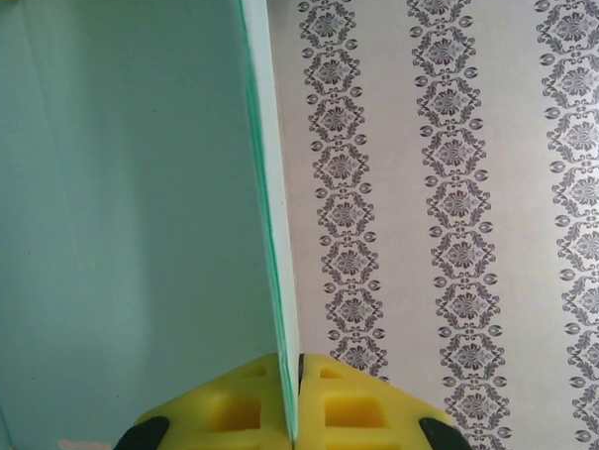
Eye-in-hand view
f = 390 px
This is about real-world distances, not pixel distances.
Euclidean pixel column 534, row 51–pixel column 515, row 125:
8 cm
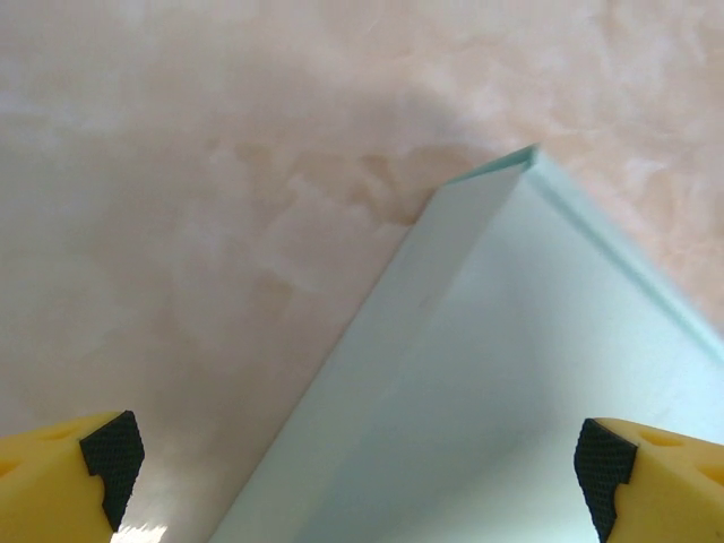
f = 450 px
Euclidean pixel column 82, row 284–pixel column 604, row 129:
18 cm
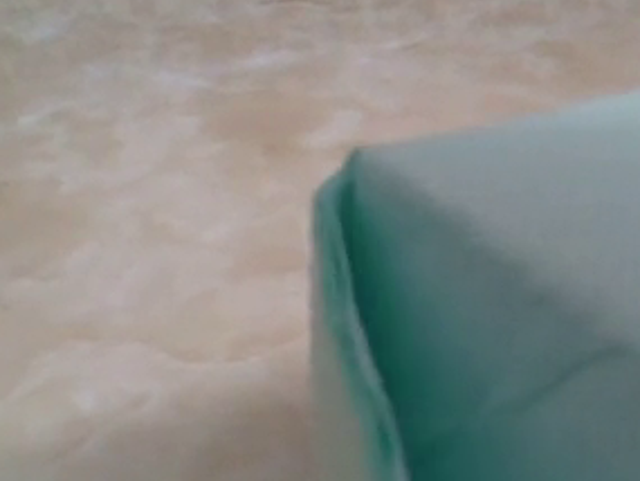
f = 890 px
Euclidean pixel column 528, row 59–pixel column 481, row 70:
2 cm
